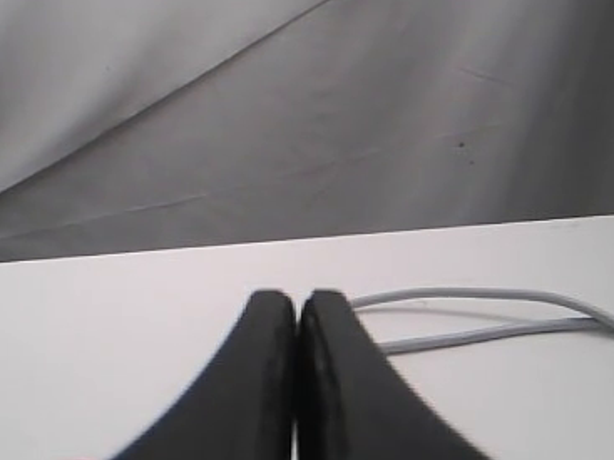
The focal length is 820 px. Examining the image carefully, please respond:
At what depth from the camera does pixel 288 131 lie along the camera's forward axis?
1252 millimetres

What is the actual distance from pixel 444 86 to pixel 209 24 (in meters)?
0.365

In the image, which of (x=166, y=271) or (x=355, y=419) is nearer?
(x=355, y=419)

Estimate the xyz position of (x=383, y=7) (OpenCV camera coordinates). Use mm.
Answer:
(114, -328, 1197)

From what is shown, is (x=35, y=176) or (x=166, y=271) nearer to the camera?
(x=166, y=271)

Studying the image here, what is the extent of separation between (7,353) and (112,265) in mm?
139

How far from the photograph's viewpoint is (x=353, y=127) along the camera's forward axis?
1.257 metres

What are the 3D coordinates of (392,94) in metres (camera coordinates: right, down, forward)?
(0.130, -0.206, 1.243)

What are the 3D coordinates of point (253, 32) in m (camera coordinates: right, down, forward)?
(-0.079, -0.291, 1.195)

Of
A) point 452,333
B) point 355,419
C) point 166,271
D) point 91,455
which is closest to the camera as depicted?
point 355,419

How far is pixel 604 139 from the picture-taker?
128.9cm

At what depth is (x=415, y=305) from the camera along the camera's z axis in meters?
0.595

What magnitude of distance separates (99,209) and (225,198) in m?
0.198

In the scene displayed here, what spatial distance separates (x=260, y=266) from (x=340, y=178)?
61.7 cm

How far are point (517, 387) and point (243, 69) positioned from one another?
2.694 ft

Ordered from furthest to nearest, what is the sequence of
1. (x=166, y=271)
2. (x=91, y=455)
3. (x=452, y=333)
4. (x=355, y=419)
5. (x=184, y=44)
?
1. (x=184, y=44)
2. (x=166, y=271)
3. (x=452, y=333)
4. (x=91, y=455)
5. (x=355, y=419)

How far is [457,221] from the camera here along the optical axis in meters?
1.319

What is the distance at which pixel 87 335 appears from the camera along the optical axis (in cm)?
61.6

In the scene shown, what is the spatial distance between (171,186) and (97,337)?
68.5 centimetres

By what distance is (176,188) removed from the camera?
1279 millimetres

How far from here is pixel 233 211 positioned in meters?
1.296

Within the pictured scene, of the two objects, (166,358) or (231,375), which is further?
(166,358)

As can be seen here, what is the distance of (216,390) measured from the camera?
3.45 inches
